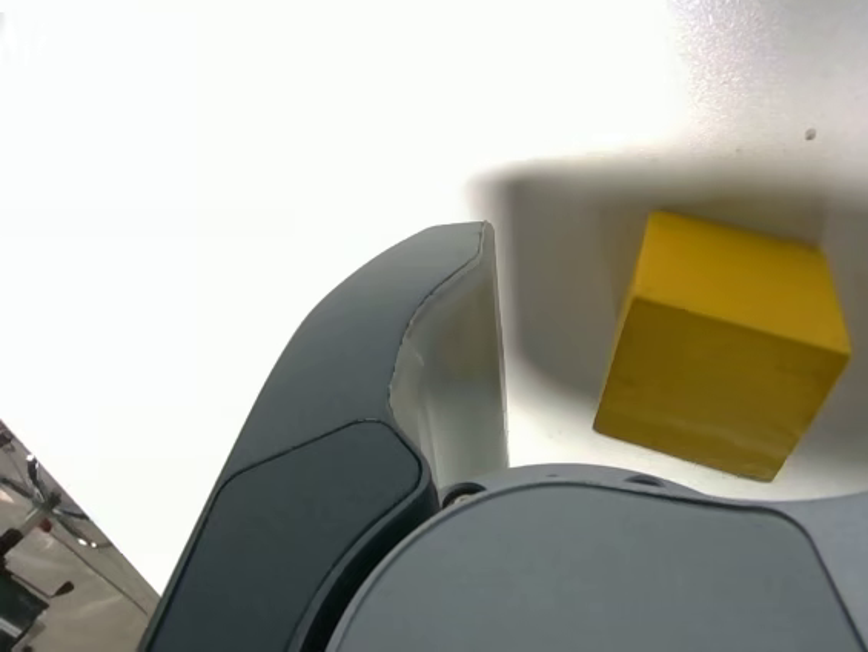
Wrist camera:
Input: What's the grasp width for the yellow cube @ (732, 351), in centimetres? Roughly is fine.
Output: About 4 centimetres
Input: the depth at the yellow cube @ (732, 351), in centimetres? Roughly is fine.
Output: About 11 centimetres
